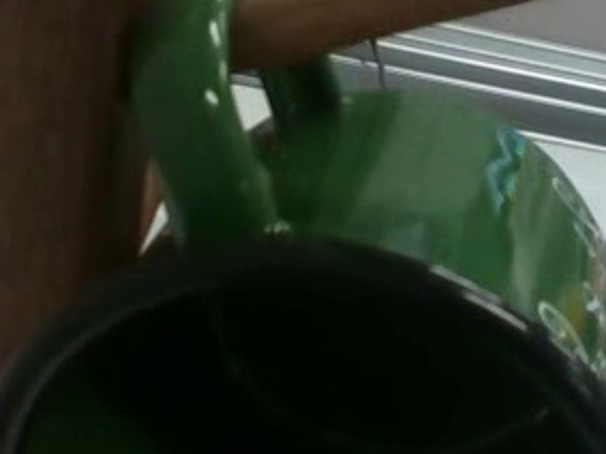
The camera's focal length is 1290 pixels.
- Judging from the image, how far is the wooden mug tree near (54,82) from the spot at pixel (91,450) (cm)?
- The distance is about 6.0 cm.
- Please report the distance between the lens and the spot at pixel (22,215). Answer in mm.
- Maybe 188 mm.
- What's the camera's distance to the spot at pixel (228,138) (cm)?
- Somewhere near 16.8 cm.
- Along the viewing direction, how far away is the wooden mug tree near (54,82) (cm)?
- Maybe 17.6 cm.
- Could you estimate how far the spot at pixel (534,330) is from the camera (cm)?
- Approximately 15.5 cm.
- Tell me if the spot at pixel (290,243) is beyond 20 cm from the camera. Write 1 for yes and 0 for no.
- 0
